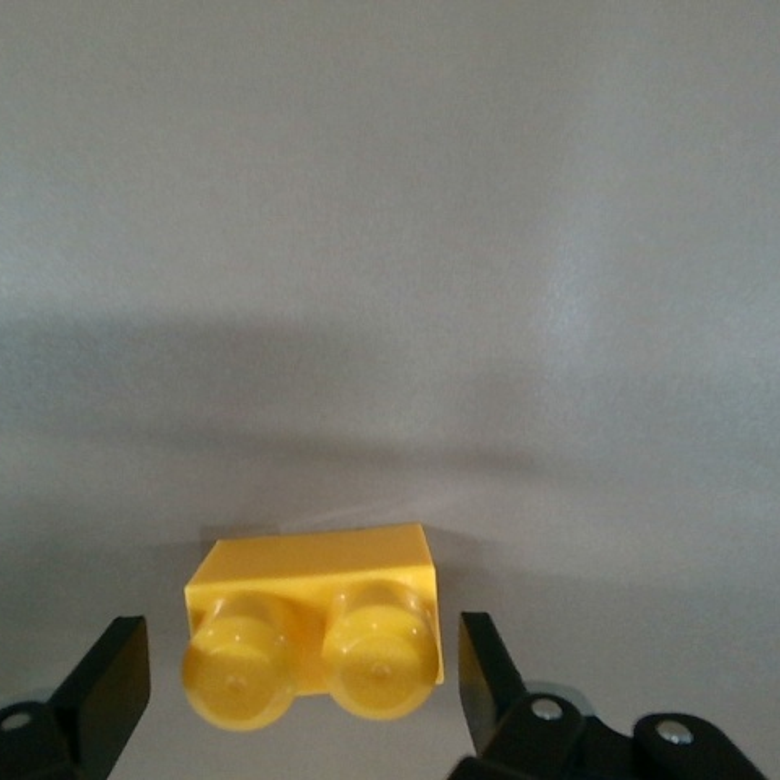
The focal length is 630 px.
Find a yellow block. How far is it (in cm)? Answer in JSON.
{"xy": [304, 613], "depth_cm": 16.3}
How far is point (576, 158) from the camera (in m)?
0.181
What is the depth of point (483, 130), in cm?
18.0
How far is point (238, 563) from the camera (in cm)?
17.7
